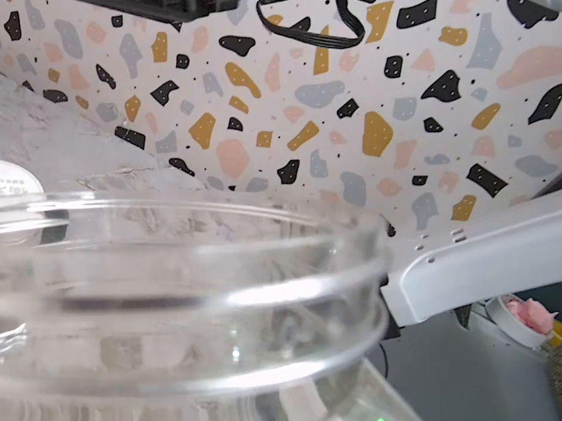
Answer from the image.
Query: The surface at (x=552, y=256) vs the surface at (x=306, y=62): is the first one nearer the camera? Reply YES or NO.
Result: YES.
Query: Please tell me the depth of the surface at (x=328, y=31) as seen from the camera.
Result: Approx. 666mm.
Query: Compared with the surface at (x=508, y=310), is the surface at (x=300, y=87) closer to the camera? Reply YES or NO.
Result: YES.
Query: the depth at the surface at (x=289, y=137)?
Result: Approx. 728mm.
